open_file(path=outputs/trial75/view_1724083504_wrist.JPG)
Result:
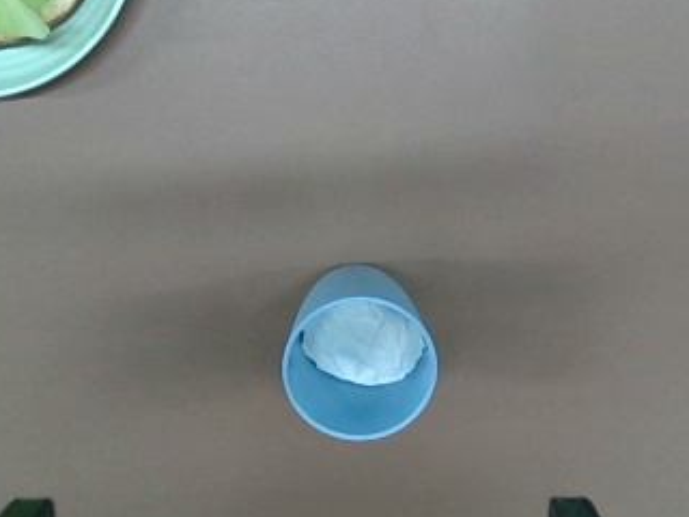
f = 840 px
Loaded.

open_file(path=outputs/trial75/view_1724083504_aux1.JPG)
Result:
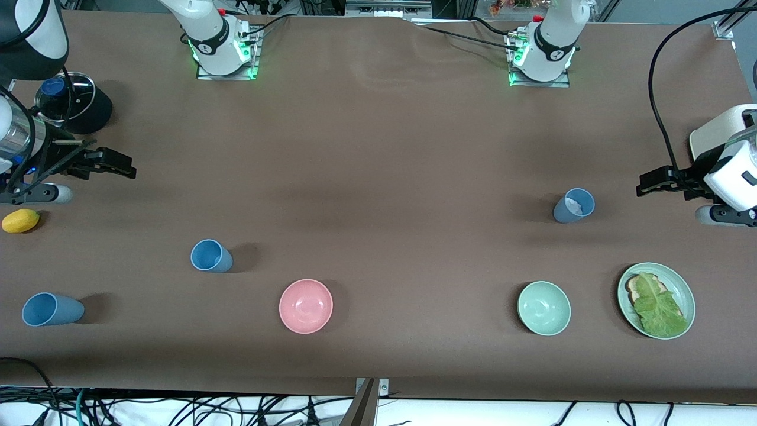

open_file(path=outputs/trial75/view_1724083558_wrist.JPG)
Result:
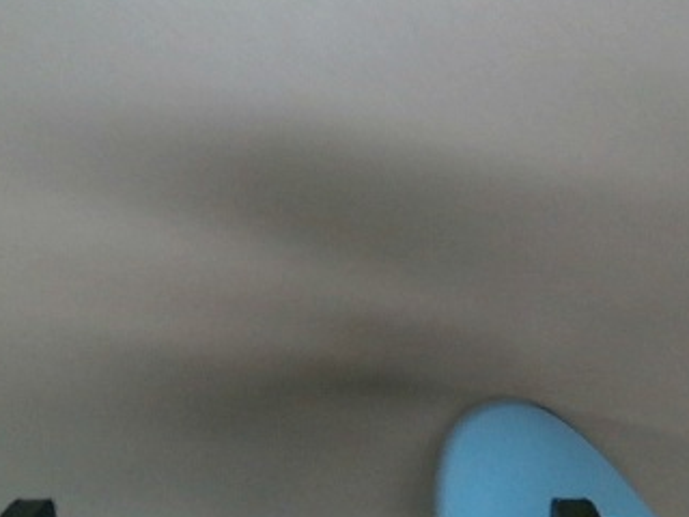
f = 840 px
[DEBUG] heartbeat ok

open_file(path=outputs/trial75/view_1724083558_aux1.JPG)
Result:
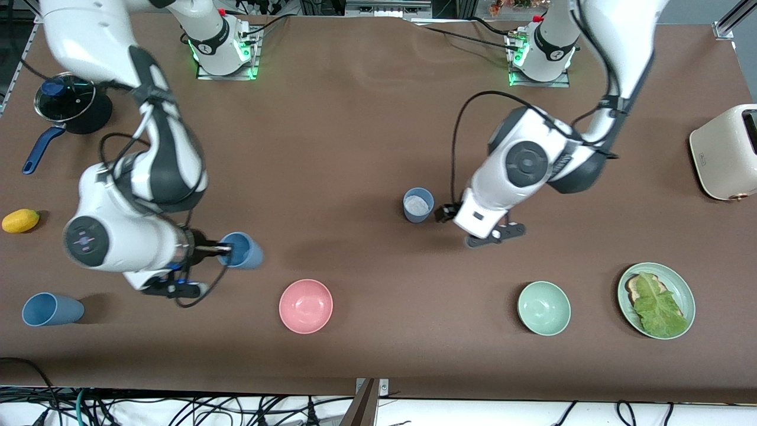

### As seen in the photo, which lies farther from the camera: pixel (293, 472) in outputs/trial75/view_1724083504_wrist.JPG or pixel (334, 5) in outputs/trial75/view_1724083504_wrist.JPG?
Pixel (293, 472) in outputs/trial75/view_1724083504_wrist.JPG.

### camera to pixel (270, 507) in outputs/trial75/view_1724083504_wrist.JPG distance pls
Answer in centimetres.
Approx. 56.8 centimeters.

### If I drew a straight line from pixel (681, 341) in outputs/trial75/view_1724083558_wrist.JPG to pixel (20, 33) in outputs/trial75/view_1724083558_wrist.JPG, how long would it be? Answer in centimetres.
Approx. 28.6 centimeters.

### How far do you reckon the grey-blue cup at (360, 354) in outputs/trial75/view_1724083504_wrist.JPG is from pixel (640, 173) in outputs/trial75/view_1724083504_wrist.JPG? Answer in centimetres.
Approx. 20.6 centimeters.

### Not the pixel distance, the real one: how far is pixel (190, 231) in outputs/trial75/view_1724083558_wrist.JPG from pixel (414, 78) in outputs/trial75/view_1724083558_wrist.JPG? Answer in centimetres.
Approx. 10.4 centimeters.

